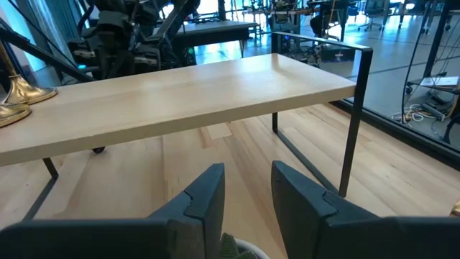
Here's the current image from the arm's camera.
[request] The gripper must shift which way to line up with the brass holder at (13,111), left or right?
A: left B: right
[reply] A: left
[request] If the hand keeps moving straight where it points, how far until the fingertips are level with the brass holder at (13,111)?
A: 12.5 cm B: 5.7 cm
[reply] A: 12.5 cm
